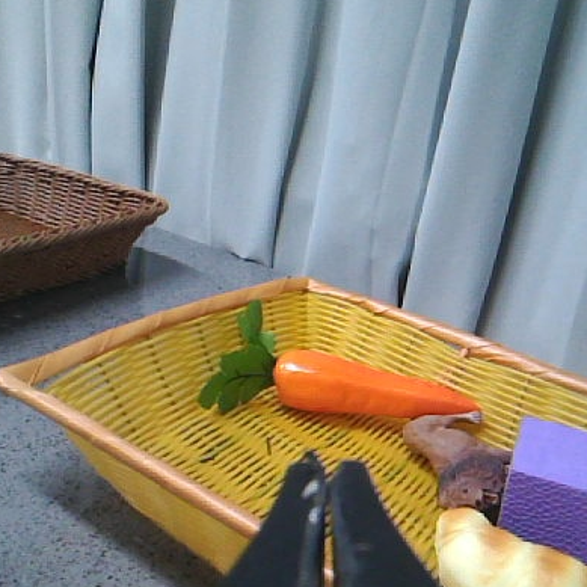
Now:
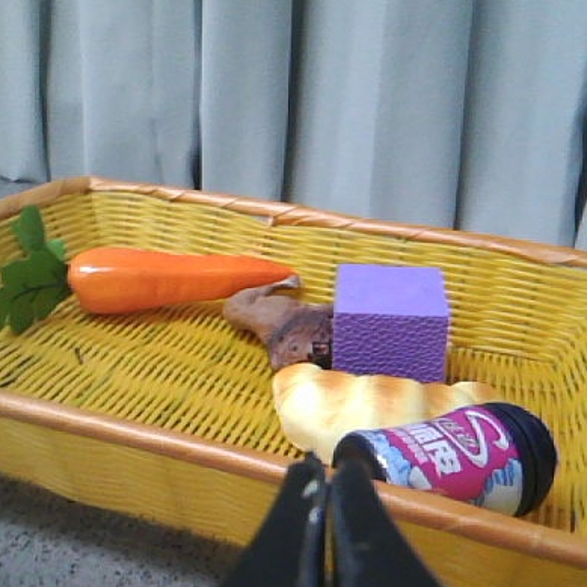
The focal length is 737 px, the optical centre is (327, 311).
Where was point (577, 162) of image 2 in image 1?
out of view
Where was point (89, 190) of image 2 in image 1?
[306, 291]
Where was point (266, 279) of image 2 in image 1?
[449, 410]
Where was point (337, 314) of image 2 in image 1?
[512, 470]
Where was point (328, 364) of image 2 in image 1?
[494, 516]
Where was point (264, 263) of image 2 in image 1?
[450, 392]
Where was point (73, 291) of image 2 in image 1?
[275, 384]
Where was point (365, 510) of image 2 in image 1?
on the gripper
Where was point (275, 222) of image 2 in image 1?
[468, 354]
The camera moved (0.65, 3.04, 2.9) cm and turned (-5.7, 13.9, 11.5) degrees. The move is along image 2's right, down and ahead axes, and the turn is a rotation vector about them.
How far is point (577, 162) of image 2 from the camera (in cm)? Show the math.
Same point in image 1: out of view, so can't triangulate
Depth by eye ≈ 61.8 cm
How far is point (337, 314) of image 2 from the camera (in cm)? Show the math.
Same point in image 1: (512, 470)
Lens distortion: small
Without the rotation = (512, 470) rotated by (5.7, -13.9, -11.5) degrees = (348, 370)
Disparity in y = 370 - 314 = 56 px
Pixels from centre = 370 - 311 = 59 px
Depth = (focal length × move down - pixels from centre × move ahead) / disparity = (737 × 3.04 - 59 × 2.9) / 56 = (2240.48 - 171.1) / 56 = 2069.38 / 56 = 37.0 cm
